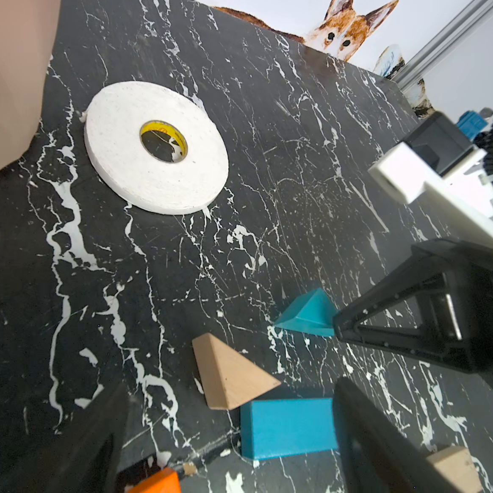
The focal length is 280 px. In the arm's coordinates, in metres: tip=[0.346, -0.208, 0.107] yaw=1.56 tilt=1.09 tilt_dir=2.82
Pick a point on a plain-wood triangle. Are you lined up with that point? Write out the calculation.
Plain-wood triangle: at (233, 380)
Where the gripper would land, going straight down: (151, 402)
Error right in the picture ≈ 0.039 m
Error up in the picture ≈ 0.009 m
Picture right, in the arm's axes = (cos(yaw), sin(yaw)) = (cos(1.56), sin(1.56)) = (0.011, 1.000)
Picture up, in the arm's axes = (-sin(yaw), cos(yaw)) = (-1.000, 0.011)
Move = error right × picture right + error up × picture up = 0.039 × (0.011, 1.000) + 0.009 × (-1.000, 0.011) = (-0.009, 0.039) m
New position = tip + move = (0.346, -0.208) + (-0.009, 0.039) = (0.337, -0.169) m
Distance to move = √((-0.009)² + 0.039²) = 0.040 m
Lined up (within 0.02 m)? 0.040 ≥ 0.02, so no
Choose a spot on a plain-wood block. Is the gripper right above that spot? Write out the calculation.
Plain-wood block: at (453, 463)
Where the gripper would land, going straight down: (151, 402)
Error right in the picture ≈ 0.263 m
Error up in the picture ≈ -0.042 m
Picture right, in the arm's axes = (cos(yaw), sin(yaw)) = (cos(1.56), sin(1.56)) = (0.011, 1.000)
Picture up, in the arm's axes = (-sin(yaw), cos(yaw)) = (-1.000, 0.011)
Move = error right × picture right + error up × picture up = 0.263 × (0.011, 1.000) + (-0.042) × (-1.000, 0.011) = (0.045, 0.263) m
New position = tip + move = (0.346, -0.208) + (0.045, 0.263) = (0.391, 0.055) m
Distance to move = √(0.045² + 0.263²) = 0.267 m
Lined up (within 0.02 m)? 0.267 ≥ 0.02, so no
